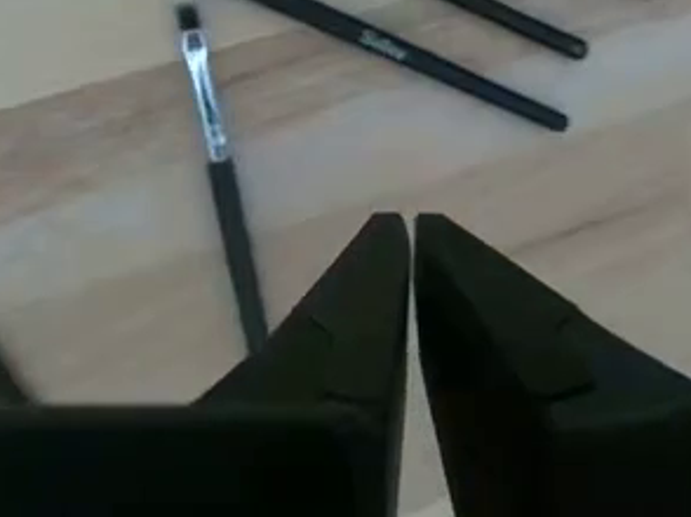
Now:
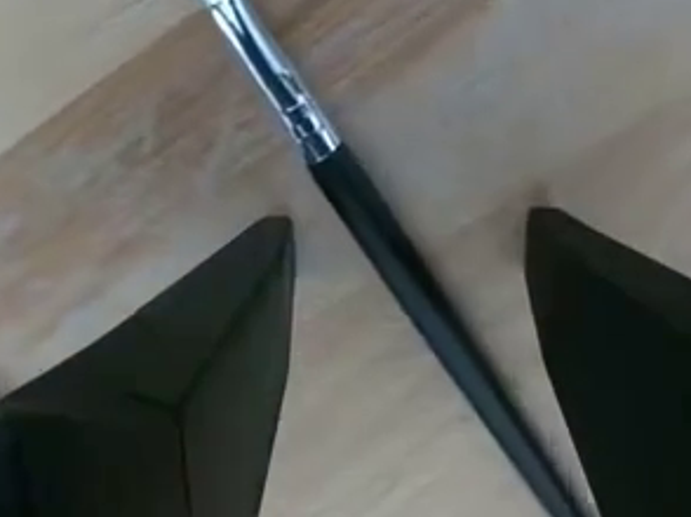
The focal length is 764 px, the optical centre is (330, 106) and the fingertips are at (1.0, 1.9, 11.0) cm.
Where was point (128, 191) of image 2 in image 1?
[92, 149]
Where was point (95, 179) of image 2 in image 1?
[75, 136]
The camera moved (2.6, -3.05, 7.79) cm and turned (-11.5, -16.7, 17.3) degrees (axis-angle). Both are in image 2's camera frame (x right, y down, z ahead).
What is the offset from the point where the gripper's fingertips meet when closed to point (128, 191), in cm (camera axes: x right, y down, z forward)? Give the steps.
Match in image 1: (92, 149)
Lens distortion: small
With the camera's turn undone = (92, 149) rotated by (11.5, 16.7, -17.3) degrees = (319, 31)
Disparity in x = 319 − 128 = 191 px
Pixels from centre = 319 − 330 = -11 px
Depth = (focal length × move right − pixels from centre × move ahead) / disparity = (764 × 2.6 − (-11) × 7.79) / 191 = (1986.4 − (-85.69)) / 191 = 2072.09 / 191 = 10.8 cm
Right of the camera = (x − centre x) × depth / focal length = (128 − 330) × 10.8 / 764 = -2.9 cm
Down from the camera = (y − centre y) × depth / focal length = (191 − 106) × 10.8 / 764 = 1.2 cm
Offset = (right, down, depth) − fingertips = (-2.9, 1.2, 10.8) − (1.0, 1.9, 11.0) = (-3.9, -0.7, -0.2) cm
Between the fingers? maybe
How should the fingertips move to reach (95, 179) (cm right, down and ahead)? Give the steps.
Match in image 1: (75, 136)
Lens distortion: small
With the camera's turn undone = (75, 136) rotated by (11.5, 16.7, -17.3) degrees = (300, 24)
Disparity in x = 300 − 95 = 205 px
Pixels from centre = 300 − 330 = -30 px
Depth = (focal length × move right − pixels from centre × move ahead) / disparity = (764 × 2.6 − (-30) × 7.79) / 205 = (1986.4 − (-233.7)) / 205 = 2220.1 / 205 = 10.8 cm
Right of the camera = (x − centre x) × depth / focal length = (95 − 330) × 10.8 / 764 = -3.3 cm
Down from the camera = (y − centre y) × depth / focal length = (179 − 106) × 10.8 / 764 = 1.0 cm
Offset = (right, down, depth) − fingertips = (-3.3, 1.0, 10.8) − (1.0, 1.9, 11.0) = (-4.3, -0.9, -0.2) cm
Between the fingers? maybe
